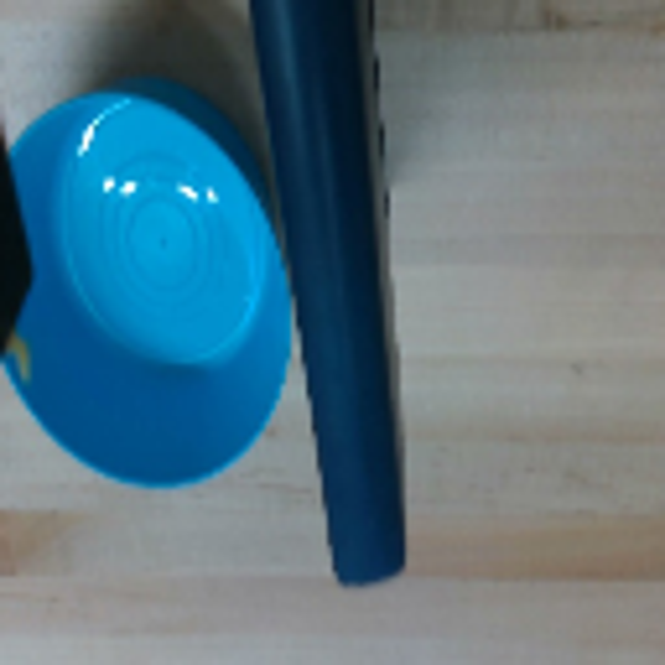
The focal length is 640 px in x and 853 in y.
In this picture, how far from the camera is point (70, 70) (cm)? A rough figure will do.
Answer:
25 cm.
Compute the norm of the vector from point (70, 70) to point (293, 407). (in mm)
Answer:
144 mm.
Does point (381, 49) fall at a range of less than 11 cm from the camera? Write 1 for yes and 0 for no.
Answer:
0
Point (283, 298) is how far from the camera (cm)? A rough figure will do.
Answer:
26 cm.
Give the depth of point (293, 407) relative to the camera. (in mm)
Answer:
308 mm.
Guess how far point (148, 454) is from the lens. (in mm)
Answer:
271 mm.
